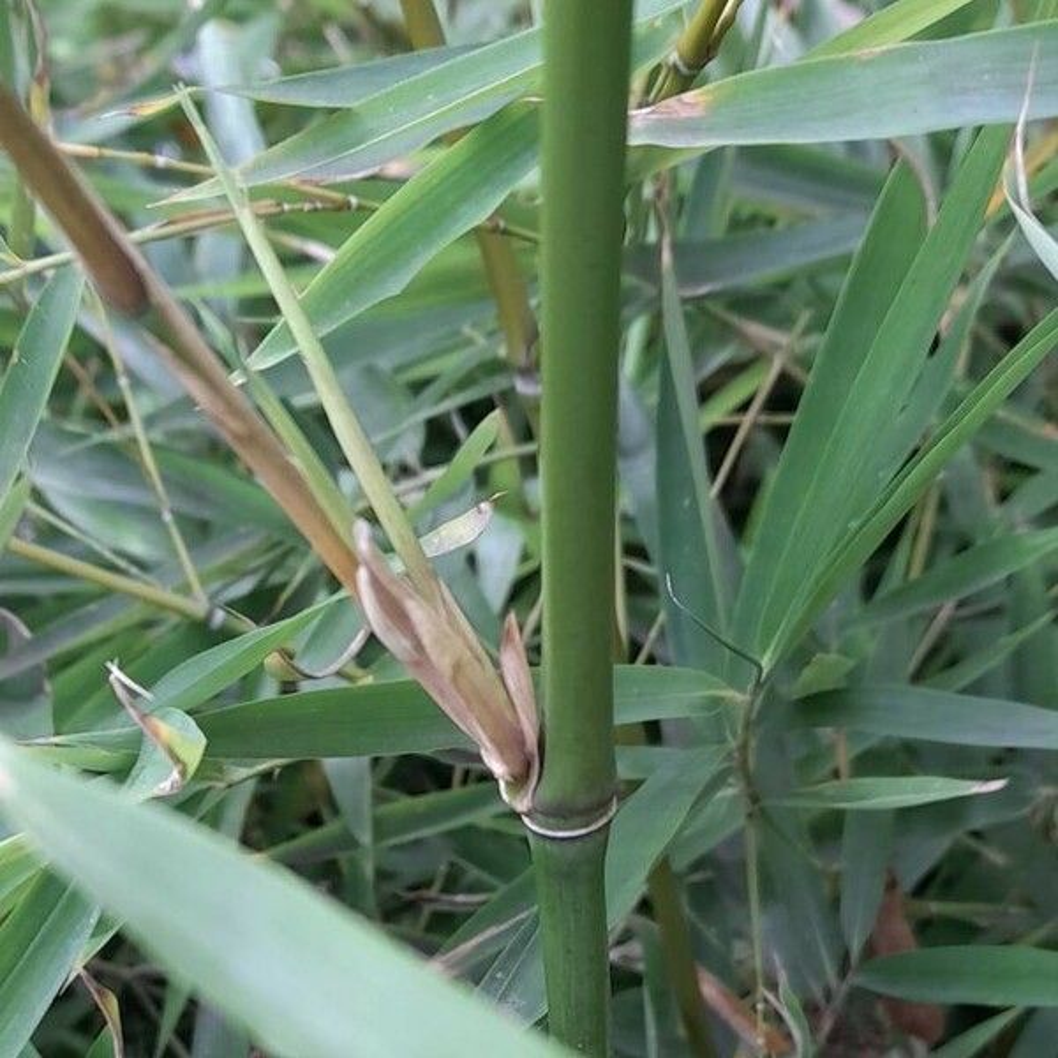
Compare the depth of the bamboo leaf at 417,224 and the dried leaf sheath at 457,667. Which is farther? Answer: Between the bamboo leaf at 417,224 and the dried leaf sheath at 457,667, the object deeper in the scene is the bamboo leaf.
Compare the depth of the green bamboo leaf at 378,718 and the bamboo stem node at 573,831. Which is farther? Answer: Between the green bamboo leaf at 378,718 and the bamboo stem node at 573,831, the object deeper in the scene is the green bamboo leaf.
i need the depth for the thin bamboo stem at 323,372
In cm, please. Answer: The image puts the thin bamboo stem at 323,372 at a depth of 27.6 cm.
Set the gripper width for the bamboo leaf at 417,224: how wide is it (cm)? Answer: In reality, the bamboo leaf at 417,224 is 1.1 cm wide.
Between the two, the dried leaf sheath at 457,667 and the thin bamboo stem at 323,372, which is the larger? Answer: In the comparison of the dried leaf sheath at 457,667 and the thin bamboo stem at 323,372, the larger is the thin bamboo stem.
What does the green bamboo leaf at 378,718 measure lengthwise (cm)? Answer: The true length of the green bamboo leaf at 378,718, not its pixel size, is 10.6 cm.
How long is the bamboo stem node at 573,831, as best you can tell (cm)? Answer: The actual length of the bamboo stem node at 573,831 is close to 1.2 cm.
